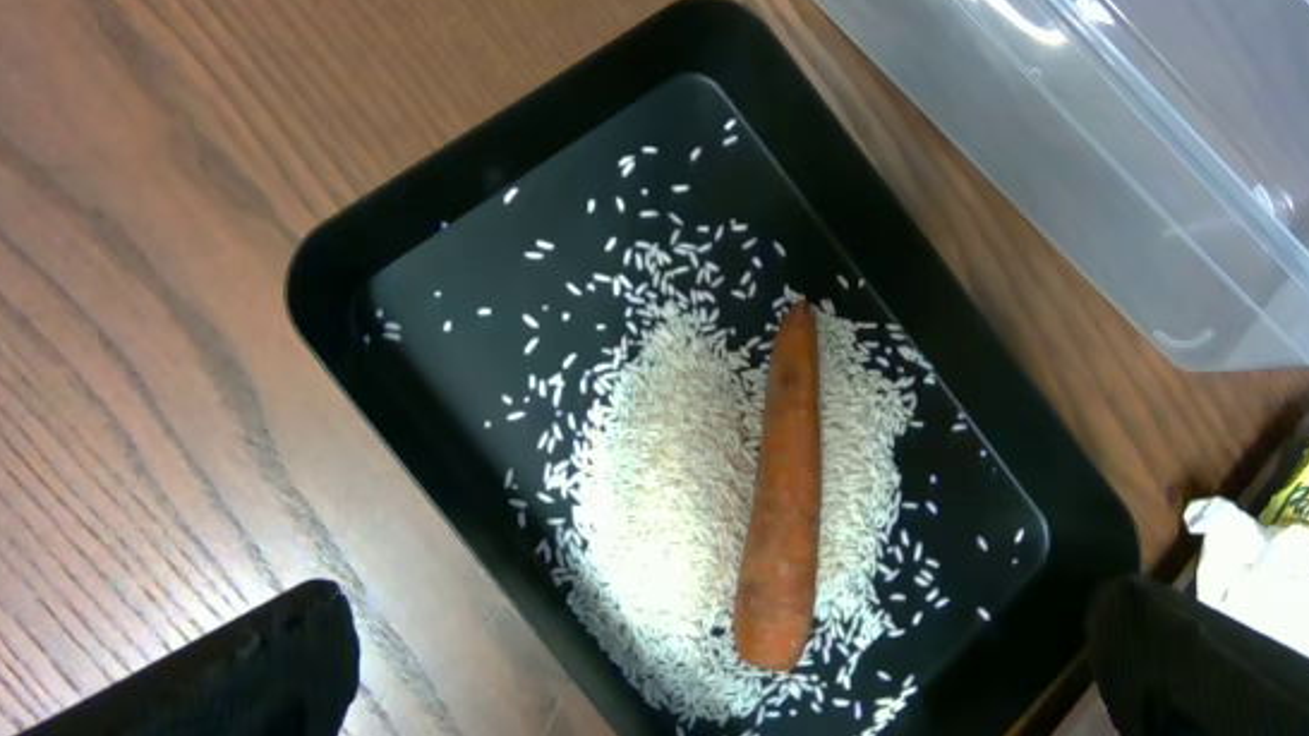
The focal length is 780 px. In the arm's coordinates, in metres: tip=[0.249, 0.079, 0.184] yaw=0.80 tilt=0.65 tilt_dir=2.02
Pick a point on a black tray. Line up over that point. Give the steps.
Black tray: pixel (698, 70)
Where the gripper would land: (578, 512)
Gap right in the image: about 0.039 m
Gap up in the image: about 0.170 m
Image right, in the arm's axes = (cos(yaw), sin(yaw)) = (cos(0.80), sin(0.80)) = (0.697, 0.717)
Image up, in the arm's axes = (-sin(yaw), cos(yaw)) = (-0.717, 0.697)
Move = gap right * image right + gap up * image up = 0.039 * (0.697, 0.717) + 0.170 * (-0.717, 0.697) = (-0.095, 0.146) m
Target = tip + move = (0.249, 0.079) + (-0.095, 0.146) = (0.154, 0.225) m
Length of the move = sqrt((-0.095)^2 + 0.146^2) = 0.174 m
Lined up to begin with (within 0.02 m)? 0.174 >= 0.02, so no
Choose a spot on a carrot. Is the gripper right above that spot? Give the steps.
Carrot: pixel (777, 571)
Where the gripper would land: (578, 512)
Gap right in the image: about 0.065 m
Gap up in the image: about -0.018 m
Image right, in the arm's axes = (cos(yaw), sin(yaw)) = (cos(0.80), sin(0.80)) = (0.697, 0.717)
Image up, in the arm's axes = (-sin(yaw), cos(yaw)) = (-0.717, 0.697)
Move = gap right * image right + gap up * image up = 0.065 * (0.697, 0.717) + (-0.018) * (-0.717, 0.697) = (0.058, 0.034) m
Target = tip + move = (0.249, 0.079) + (0.058, 0.034) = (0.307, 0.113) m
Length of the move = sqrt(0.058^2 + 0.034^2) = 0.067 m
Lined up (within 0.02 m)? 0.067 >= 0.02, so no
